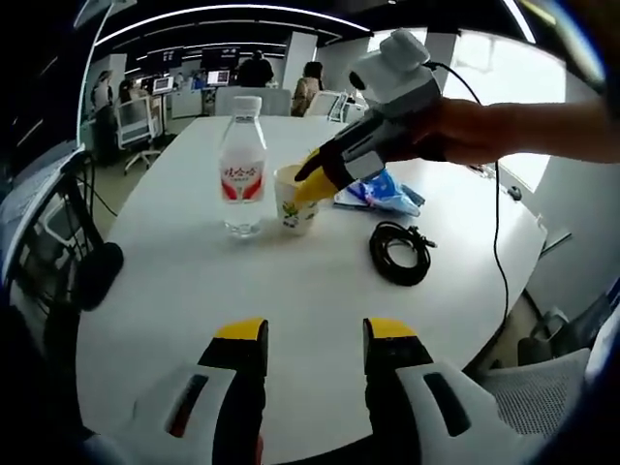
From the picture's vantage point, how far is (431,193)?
0.522m

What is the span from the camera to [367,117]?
0.192 meters

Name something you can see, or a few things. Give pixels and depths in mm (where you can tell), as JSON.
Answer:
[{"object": "water bottle", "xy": [242, 165]}, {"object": "blue packet", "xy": [383, 191], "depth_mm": 395}, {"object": "paper cup", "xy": [294, 207], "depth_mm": 252}]

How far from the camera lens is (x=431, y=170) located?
0.719 metres

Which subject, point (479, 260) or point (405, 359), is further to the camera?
point (479, 260)

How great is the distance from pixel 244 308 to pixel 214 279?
0.167ft

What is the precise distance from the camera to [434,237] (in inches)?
13.68

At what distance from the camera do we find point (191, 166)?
0.397m

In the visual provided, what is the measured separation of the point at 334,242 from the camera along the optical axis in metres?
0.289

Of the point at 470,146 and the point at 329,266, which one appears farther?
the point at 329,266

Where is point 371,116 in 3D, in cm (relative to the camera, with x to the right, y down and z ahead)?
(5.9, -12.0, 18.6)

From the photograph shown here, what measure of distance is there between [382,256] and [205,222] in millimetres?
256

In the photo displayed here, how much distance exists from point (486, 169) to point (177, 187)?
6.900 feet

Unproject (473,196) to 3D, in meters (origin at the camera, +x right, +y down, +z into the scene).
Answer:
(0.635, -0.139, 0.638)

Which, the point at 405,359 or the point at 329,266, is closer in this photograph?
the point at 405,359

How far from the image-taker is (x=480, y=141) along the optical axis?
128mm

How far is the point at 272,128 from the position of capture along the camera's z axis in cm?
71.9

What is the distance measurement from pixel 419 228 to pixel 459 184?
1.818ft
